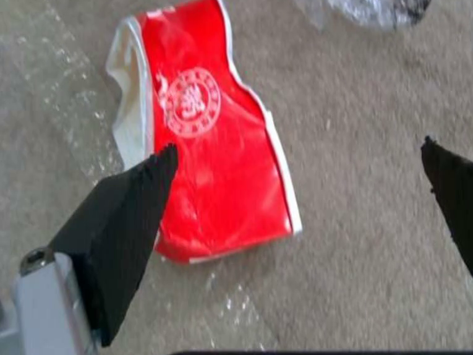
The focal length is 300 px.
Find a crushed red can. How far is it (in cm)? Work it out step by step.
Pixel: (187, 98)
Opposite edges: (121, 156), (265, 107)
Apparent size = √((265 - 121)² + (156 - 107)²) = 152 px
Physical size ≈ 10.6 cm
Depth = focal length × physical size / apparent size = 300 × 10.6 / 152 = 20.9 cm
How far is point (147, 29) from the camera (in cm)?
21.8
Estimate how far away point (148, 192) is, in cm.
9.9
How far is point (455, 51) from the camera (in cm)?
30.0
